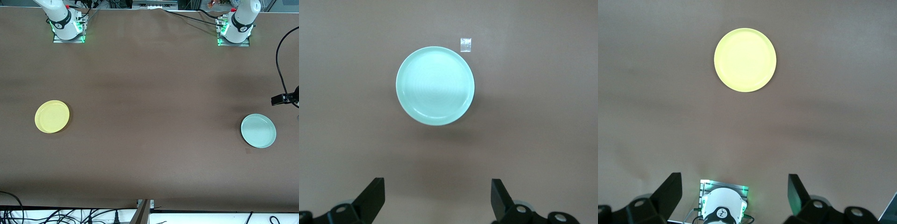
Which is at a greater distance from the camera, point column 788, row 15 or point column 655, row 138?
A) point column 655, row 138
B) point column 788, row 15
A)
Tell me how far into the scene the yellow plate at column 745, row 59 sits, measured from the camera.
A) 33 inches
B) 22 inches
B)
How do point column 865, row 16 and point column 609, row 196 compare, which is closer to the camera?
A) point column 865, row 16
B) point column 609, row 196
A)
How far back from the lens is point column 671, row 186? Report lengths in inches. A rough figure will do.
5 inches
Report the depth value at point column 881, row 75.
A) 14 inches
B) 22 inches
B)
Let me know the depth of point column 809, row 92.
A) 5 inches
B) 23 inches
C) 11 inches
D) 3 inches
B)
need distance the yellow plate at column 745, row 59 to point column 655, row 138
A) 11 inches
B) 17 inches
B)
